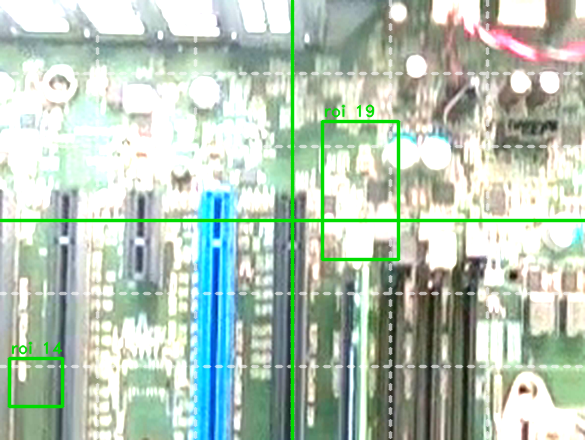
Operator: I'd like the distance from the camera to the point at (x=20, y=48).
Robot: 23.3 cm.
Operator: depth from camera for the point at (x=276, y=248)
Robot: 21.5 cm.
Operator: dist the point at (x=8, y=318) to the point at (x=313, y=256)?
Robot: 8.6 cm.
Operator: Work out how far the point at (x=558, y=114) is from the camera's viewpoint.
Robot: 22.4 cm.
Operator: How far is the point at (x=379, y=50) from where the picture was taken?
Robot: 23.0 cm.
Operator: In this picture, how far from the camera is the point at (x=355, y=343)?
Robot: 19.5 cm.
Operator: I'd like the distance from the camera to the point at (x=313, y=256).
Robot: 22.1 cm.
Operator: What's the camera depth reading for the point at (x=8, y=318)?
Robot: 21.7 cm.
